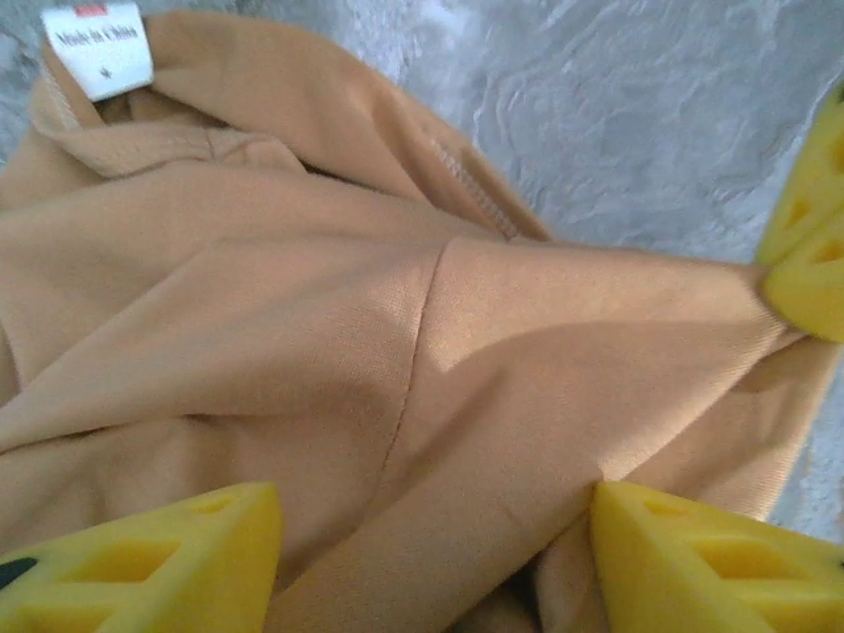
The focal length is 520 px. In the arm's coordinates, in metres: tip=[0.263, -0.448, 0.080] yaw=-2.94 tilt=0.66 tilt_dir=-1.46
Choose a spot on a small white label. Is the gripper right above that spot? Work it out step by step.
Small white label: pixel (98, 40)
Where the gripper would land: (435, 511)
Error right in the image ~ -0.094 m
Error up in the image ~ 0.123 m
Image right, in the arm's axes = (cos(yaw), sin(yaw)) = (cos(-2.94), sin(-2.94)) = (-0.980, -0.200)
Image up, in the arm's axes = (-sin(yaw), cos(yaw)) = (0.200, -0.980)
Move = error right * image right + error up * image up = -0.094 * (-0.980, -0.200) + 0.123 * (0.200, -0.980) = (0.117, -0.102) m
New position = tip + move = (0.263, -0.448) + (0.117, -0.102) = (0.380, -0.550) m
Distance to move = sqrt(0.117**2 + (-0.102)**2) = 0.155 m
Lined up (within 0.02 m)? 0.155 >= 0.02, so no
